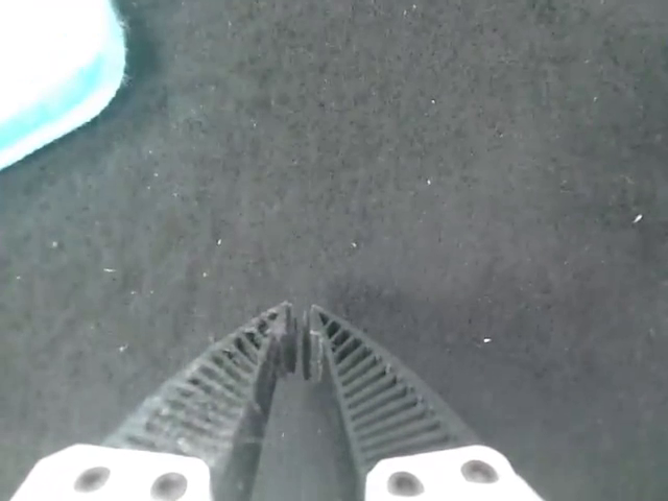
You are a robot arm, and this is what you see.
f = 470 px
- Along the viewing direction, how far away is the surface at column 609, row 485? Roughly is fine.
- approximately 15 centimeters
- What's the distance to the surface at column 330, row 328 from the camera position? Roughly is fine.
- approximately 12 centimeters
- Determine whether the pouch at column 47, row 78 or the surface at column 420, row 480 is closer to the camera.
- the surface at column 420, row 480
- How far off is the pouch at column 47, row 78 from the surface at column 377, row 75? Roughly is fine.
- approximately 12 centimeters
